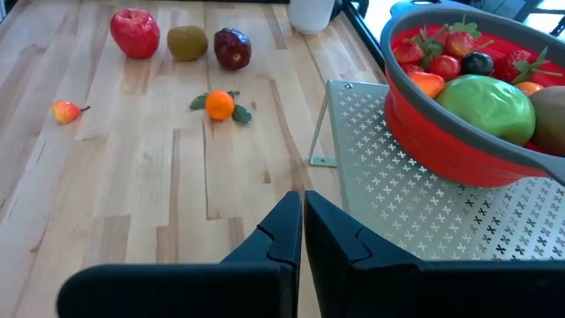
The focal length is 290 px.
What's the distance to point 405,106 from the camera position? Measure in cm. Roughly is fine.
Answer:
The camera is 22 cm from point 405,106.
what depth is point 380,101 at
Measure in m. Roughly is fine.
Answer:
Approximately 0.31 m.
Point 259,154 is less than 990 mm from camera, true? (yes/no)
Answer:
yes
